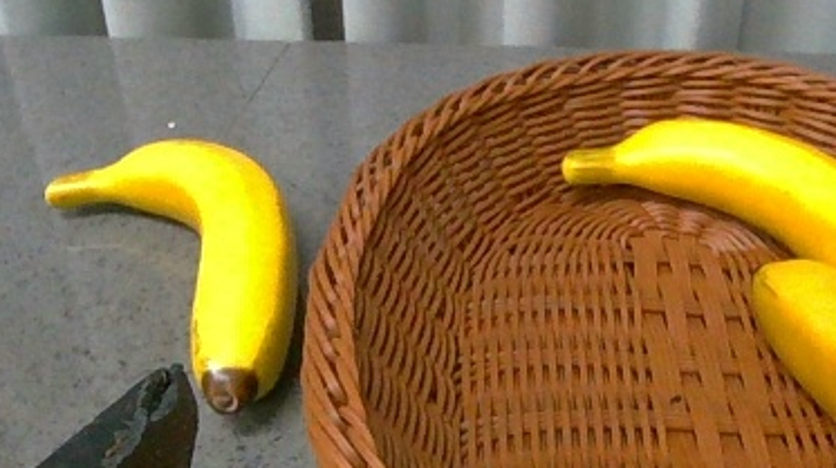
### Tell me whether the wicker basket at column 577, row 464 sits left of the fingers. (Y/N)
N.

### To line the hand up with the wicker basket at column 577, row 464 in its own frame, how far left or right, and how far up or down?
2.9 cm right; 14.7 cm down.

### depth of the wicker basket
About 28.1 cm.

